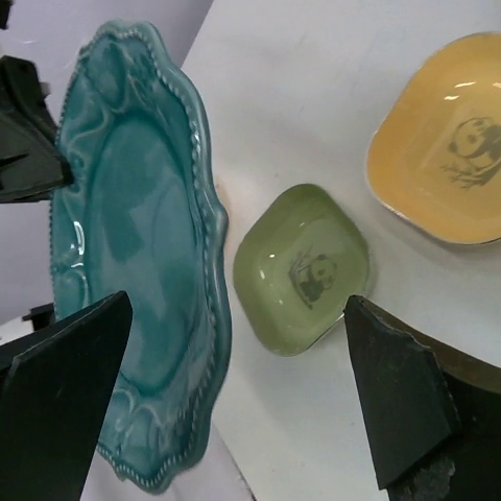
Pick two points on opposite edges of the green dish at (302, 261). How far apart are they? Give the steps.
Physical size ≈ 13.9 cm
Edge pixels: (248, 318), (348, 218)
Size in pixels = √((348 - 248)² + (318 - 218)²) = 141 px
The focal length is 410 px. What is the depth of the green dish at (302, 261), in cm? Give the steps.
Depth = focal length × physical size / size in pixels = 410 × 13.9 / 141 = 40.4 cm
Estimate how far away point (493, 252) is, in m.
0.293
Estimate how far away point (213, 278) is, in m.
0.126
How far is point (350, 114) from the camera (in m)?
0.410
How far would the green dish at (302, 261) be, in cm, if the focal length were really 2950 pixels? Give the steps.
Depth = focal length × physical size / size in pixels = 2950 × 13.9 / 141 = 290.8 cm
